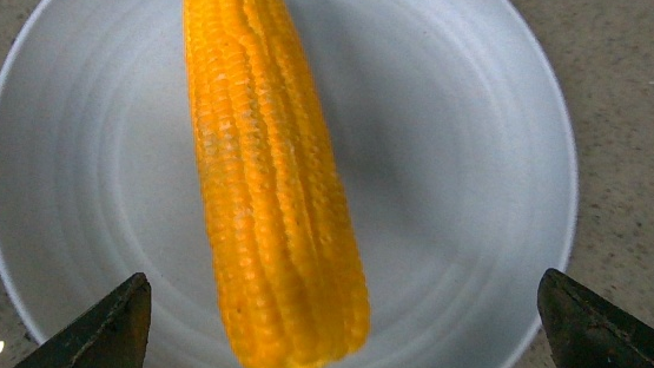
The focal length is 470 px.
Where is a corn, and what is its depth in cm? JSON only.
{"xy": [286, 264], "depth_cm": 14.4}
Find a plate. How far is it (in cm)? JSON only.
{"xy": [447, 115], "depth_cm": 21.3}
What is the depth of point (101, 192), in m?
0.18
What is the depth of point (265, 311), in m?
0.14
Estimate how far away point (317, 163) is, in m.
0.16
